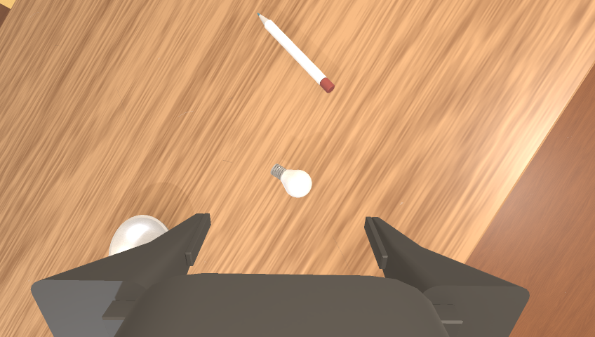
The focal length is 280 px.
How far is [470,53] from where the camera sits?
0.28m

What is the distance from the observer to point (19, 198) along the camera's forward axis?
1.373ft

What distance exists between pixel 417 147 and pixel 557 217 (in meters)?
0.99

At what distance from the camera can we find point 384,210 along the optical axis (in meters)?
0.28

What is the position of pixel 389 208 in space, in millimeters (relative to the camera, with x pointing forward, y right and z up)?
(279, 92, -40)

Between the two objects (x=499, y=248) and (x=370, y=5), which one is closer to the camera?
(x=370, y=5)

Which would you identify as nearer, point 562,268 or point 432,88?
point 432,88

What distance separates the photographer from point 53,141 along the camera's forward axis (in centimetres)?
41.5

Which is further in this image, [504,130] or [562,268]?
[562,268]

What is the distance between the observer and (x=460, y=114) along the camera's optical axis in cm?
27.3

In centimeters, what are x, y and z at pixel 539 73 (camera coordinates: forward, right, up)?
(25.9, 22.4, 8.8)

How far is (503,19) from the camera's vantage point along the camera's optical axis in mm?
273

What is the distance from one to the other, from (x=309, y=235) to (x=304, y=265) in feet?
0.10

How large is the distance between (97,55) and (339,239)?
43.1 centimetres

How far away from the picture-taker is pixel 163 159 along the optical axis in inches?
14.12

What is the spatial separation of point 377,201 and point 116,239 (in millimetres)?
307

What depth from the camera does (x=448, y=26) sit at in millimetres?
286
